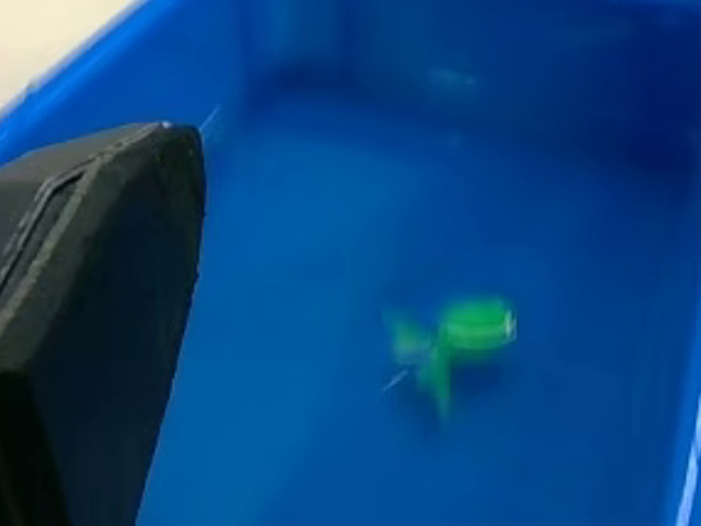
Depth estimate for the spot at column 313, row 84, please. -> 14.5 in.
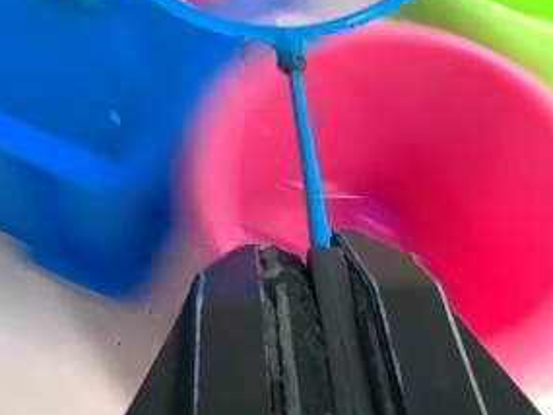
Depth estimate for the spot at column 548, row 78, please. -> 10.4 in.
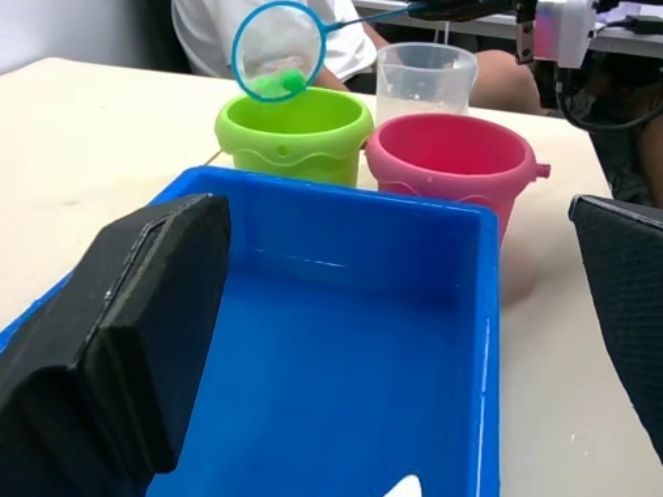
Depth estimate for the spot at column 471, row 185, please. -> 11.6 in.
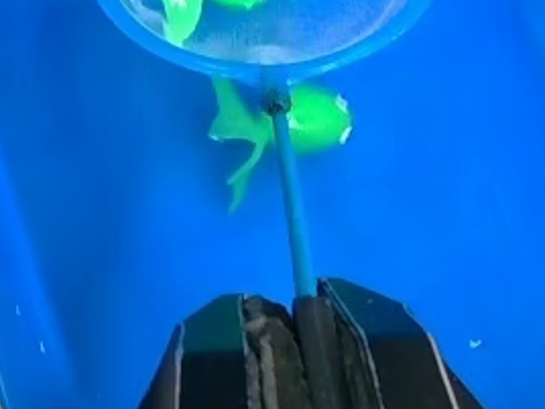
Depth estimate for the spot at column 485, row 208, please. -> 8.5 in.
